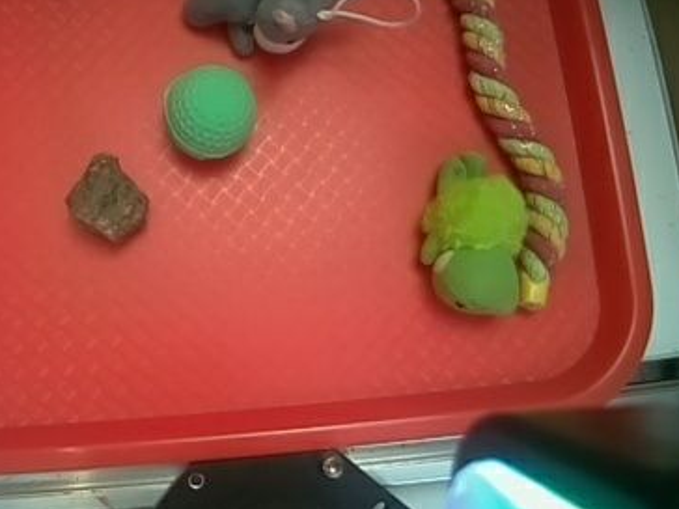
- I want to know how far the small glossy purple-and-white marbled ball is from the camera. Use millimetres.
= Not in frame.
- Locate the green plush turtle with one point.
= x=474, y=232
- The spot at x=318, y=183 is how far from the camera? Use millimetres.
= 301
